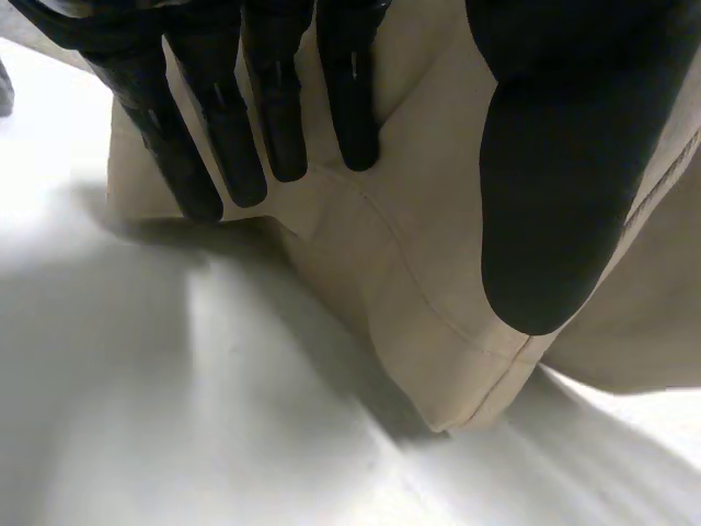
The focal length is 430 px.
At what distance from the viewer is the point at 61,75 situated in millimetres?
446

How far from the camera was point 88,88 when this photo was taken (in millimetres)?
422

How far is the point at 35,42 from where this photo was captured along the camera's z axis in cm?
52.3

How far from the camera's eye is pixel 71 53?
53.0 cm

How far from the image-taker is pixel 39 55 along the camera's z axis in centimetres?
50.8
